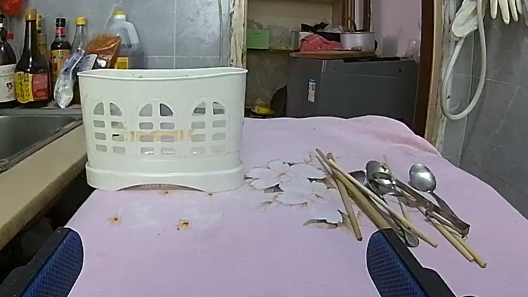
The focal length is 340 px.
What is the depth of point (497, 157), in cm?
79.7
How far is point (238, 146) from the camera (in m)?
0.373
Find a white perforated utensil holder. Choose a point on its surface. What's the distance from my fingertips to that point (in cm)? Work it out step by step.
Where the fingertips would meet: pixel (221, 222), depth ≈ 13.1 cm
White perforated utensil holder: pixel (153, 126), depth ≈ 33.8 cm
Ahead = object depth - fingertip depth = 33.8 - 13.1 = 20.7 cm
Right of the fingertips ≈ -6.8 cm
Down from the fingertips ≈ -4.2 cm
Distance = sqrt(ahead^2 + right^2 + down^2) = sqrt(20.7^2 + (-6.8)^2 + (-4.2)^2) = 22.2 cm
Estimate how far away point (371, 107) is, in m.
1.356
